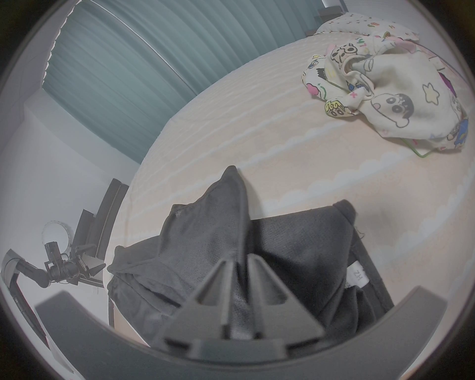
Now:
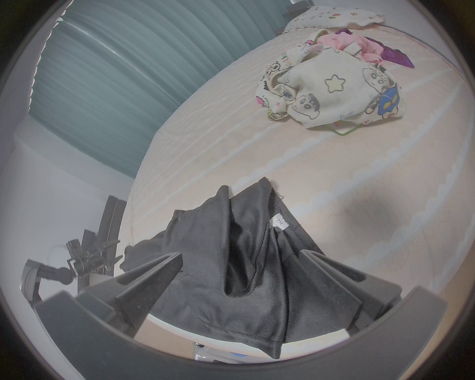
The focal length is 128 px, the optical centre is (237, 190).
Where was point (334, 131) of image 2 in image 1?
[413, 149]
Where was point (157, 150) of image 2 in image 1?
[167, 137]
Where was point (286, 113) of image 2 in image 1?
[358, 110]
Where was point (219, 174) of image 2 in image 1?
[252, 179]
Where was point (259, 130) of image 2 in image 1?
[315, 125]
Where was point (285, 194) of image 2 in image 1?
[365, 231]
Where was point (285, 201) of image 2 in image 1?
[365, 241]
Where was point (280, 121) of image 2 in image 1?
[345, 119]
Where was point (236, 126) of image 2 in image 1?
[276, 116]
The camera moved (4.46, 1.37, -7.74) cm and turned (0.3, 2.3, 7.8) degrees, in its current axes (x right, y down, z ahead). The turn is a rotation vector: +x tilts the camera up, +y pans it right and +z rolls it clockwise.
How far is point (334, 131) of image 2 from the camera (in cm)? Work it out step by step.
Same point in image 1: (413, 149)
Lens distortion: too large to triangulate
Depth ≈ 14.5 cm
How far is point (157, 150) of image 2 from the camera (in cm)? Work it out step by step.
Same point in image 1: (167, 137)
Lens distortion: too large to triangulate
Depth ≈ 69.1 cm
